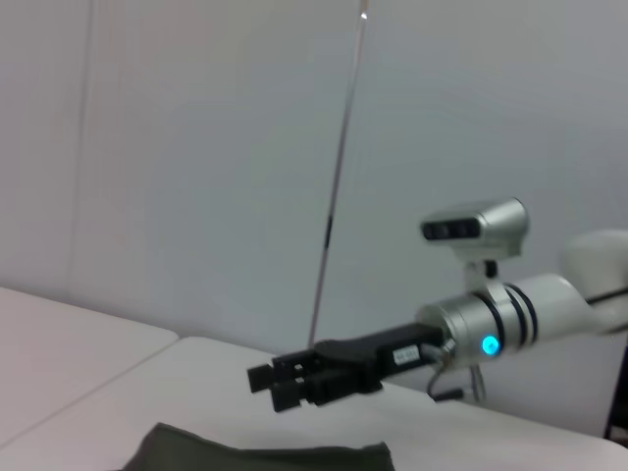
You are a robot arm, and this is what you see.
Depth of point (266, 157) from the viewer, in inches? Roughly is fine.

The camera is 31 in from point (266, 157).

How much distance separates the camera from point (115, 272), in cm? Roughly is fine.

Point (115, 272) sits about 87 cm away.

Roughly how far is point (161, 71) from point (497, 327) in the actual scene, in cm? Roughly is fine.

Just about 56 cm.

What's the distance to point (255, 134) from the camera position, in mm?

Looks like 790 mm.

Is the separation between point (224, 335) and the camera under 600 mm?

Nope.

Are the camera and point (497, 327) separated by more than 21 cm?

Yep.

